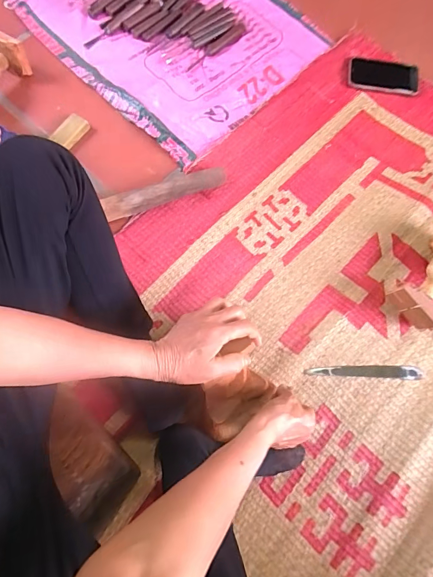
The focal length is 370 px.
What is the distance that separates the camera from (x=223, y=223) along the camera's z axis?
2.270 feet

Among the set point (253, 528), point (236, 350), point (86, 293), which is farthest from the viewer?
point (253, 528)

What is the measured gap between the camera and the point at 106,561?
29.1 centimetres

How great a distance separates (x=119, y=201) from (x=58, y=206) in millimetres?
242

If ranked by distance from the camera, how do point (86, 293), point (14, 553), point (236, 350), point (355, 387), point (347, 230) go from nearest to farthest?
point (14, 553), point (236, 350), point (86, 293), point (355, 387), point (347, 230)

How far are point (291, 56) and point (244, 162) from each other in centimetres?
28.1

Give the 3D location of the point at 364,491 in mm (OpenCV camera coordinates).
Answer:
(227, 311, 564)

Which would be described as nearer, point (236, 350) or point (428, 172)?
point (236, 350)

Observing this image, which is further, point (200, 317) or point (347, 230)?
point (347, 230)

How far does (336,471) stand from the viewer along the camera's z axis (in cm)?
57.4

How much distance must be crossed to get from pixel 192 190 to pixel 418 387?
0.519 m

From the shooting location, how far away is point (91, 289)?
507mm

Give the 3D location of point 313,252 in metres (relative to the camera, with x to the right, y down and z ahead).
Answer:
(0.178, -0.067, 0.678)

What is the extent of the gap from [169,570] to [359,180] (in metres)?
0.681

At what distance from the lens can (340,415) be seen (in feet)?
1.965

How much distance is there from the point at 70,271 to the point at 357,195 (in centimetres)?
53.8

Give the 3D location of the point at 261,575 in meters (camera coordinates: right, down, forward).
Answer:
(0.065, 0.415, 0.533)

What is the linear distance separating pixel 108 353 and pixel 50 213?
0.183 metres

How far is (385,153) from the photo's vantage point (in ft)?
2.390

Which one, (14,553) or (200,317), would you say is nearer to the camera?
(14,553)

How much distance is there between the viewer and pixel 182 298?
0.655m

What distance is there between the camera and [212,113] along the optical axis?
752mm

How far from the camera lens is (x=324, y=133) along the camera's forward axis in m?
0.735
